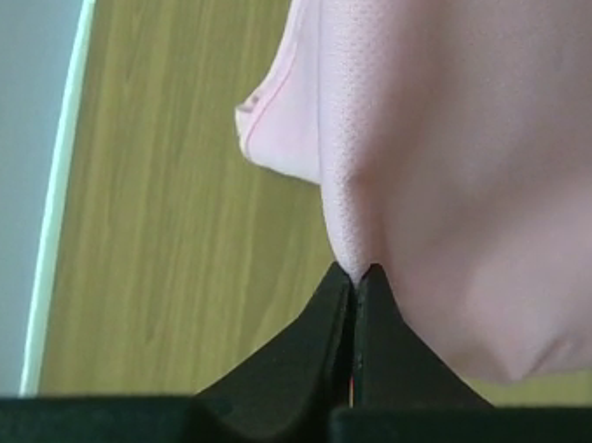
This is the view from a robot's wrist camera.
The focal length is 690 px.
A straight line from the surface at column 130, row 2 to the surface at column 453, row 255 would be 39.6 cm long.
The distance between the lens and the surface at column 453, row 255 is 15.9 cm.
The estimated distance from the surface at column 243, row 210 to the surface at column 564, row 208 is 24.0 cm.
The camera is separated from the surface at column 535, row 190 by 16.3 cm.
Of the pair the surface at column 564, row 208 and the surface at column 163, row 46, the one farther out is the surface at column 163, row 46.
